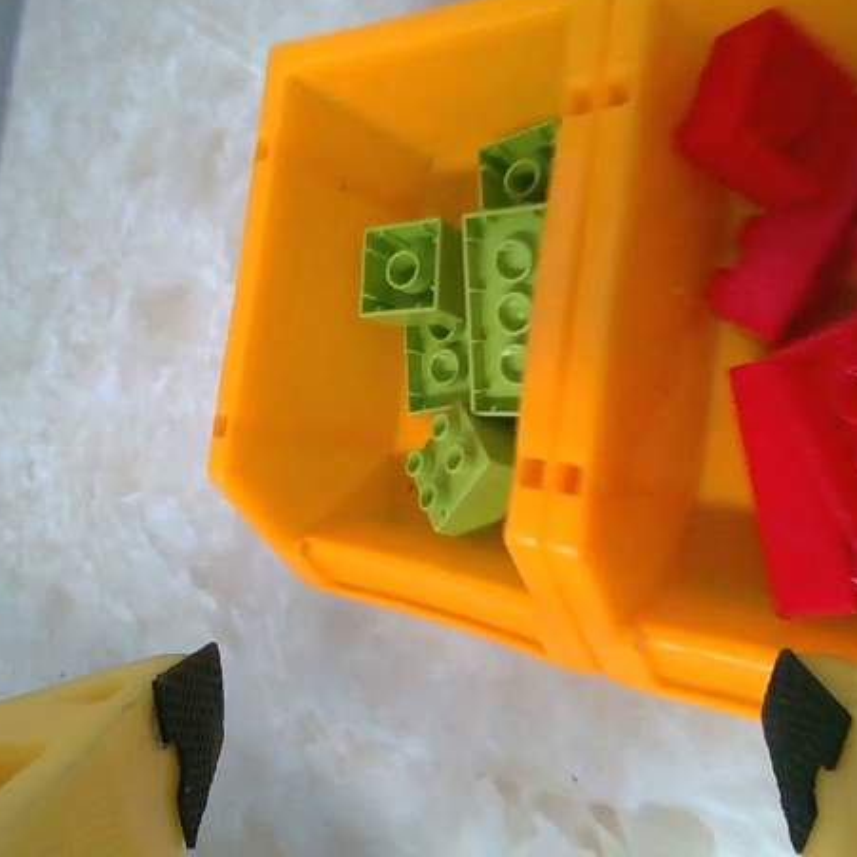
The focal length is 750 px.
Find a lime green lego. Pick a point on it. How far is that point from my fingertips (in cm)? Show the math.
Where the fingertips would meet: pixel (491, 691), depth ≈ 9.3 cm
Lime green lego: pixel (458, 472), depth ≈ 22.7 cm
Forward = object depth - fingertip depth = 22.7 - 9.3 = 13.4 cm
Right of the fingertips ≈ -0.9 cm
Down from the fingertips ≈ -1.6 cm
Total distance = √(forward² + right² + down²) = √(13.4² + (-0.9)² + (-1.6)²) = 13.5 cm
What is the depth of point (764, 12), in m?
0.17
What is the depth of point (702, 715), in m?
0.22
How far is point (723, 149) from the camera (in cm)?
17.3
